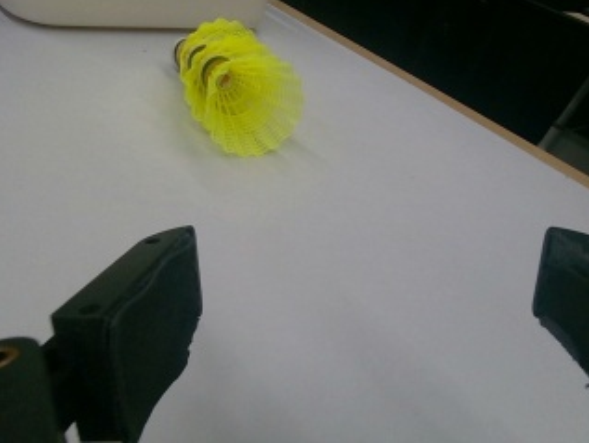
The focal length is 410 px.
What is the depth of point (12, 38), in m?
0.287
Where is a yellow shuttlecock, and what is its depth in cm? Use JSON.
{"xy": [244, 88], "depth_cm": 26.7}
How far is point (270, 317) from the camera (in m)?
0.175
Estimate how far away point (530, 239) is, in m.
0.287
